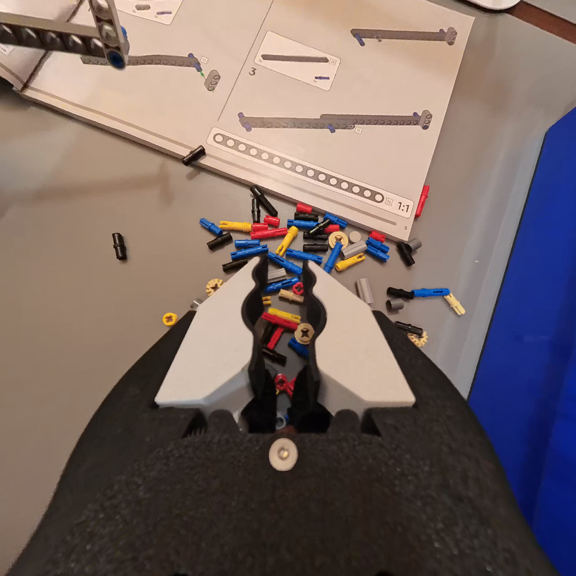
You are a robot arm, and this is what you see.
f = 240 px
The spot at pixel column 243, row 229 sits 6 inches from the camera.
The range offset of the spot at pixel column 354, row 4 beyond the spot at pixel column 137, row 172 is 1 inch.
The real-world distance between the spot at pixel column 390, row 180 and the spot at pixel column 137, row 172 is approximately 7 inches.
The scene depth at the spot at pixel column 160, row 451 is 2 inches.
The spot at pixel column 354, row 4 and the spot at pixel column 243, row 229 are 8 inches apart.
Relative to the camera, the spot at pixel column 274, row 427 sits at a depth of 5 inches.
The direct distance between the spot at pixel column 274, row 427 and the spot at pixel column 400, row 398 works out to 4 inches.
When the spot at pixel column 390, row 180 and the spot at pixel column 400, row 398 are compared by distance to the camera, the closer is the spot at pixel column 400, row 398.
